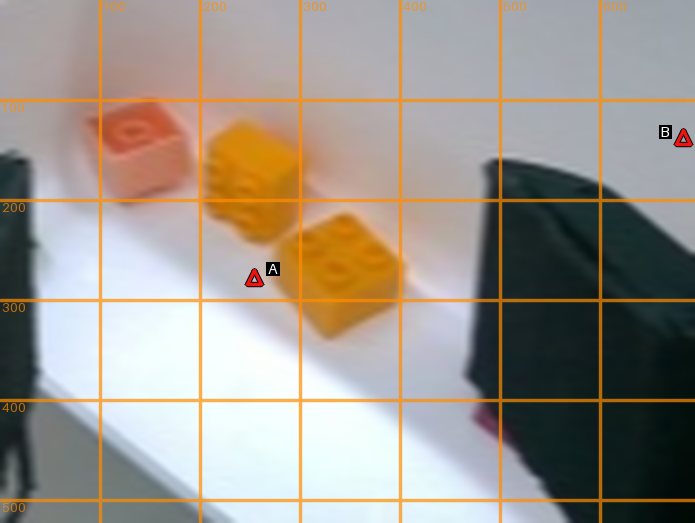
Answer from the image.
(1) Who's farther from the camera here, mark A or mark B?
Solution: mark A
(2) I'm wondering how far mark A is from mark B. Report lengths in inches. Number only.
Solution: 5.9
